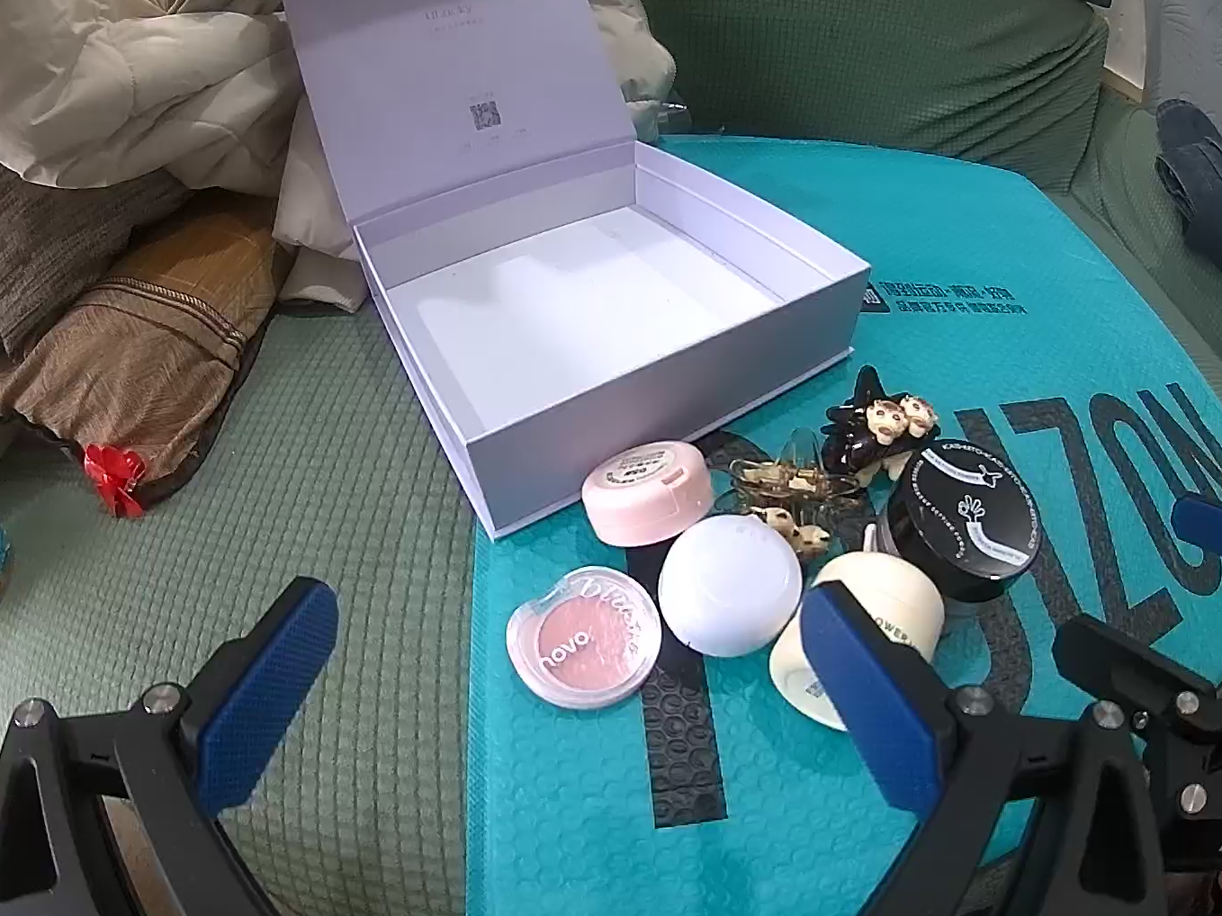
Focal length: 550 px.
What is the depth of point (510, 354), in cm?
30.4
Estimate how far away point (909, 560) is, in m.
0.162
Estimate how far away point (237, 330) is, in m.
0.316
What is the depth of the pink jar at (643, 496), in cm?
20.3
